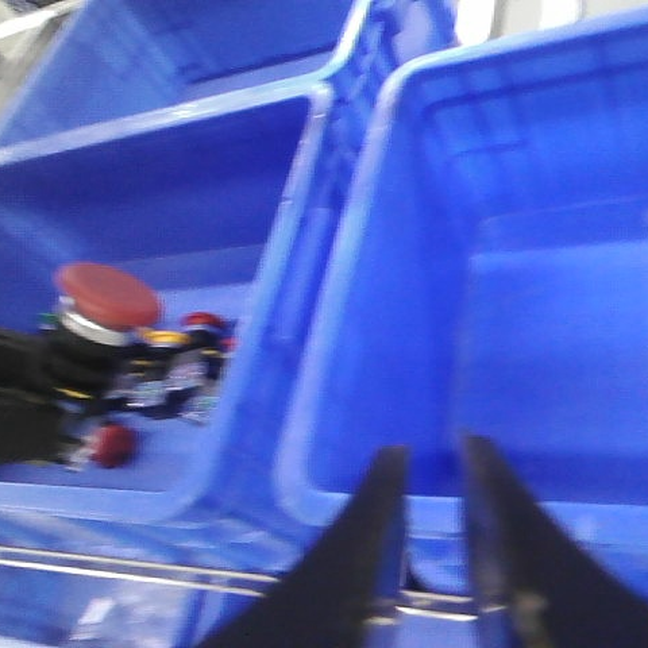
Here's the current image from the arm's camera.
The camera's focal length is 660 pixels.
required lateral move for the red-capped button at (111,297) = left
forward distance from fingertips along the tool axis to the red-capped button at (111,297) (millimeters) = 143
